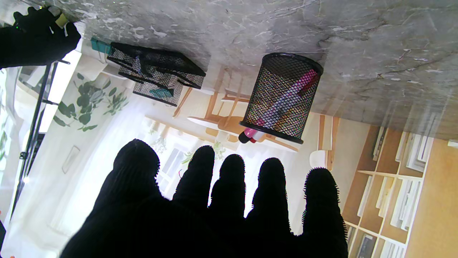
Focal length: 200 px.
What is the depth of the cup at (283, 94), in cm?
26.3
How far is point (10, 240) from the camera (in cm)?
95.7
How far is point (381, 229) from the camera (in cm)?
37.7
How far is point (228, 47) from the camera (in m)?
0.27
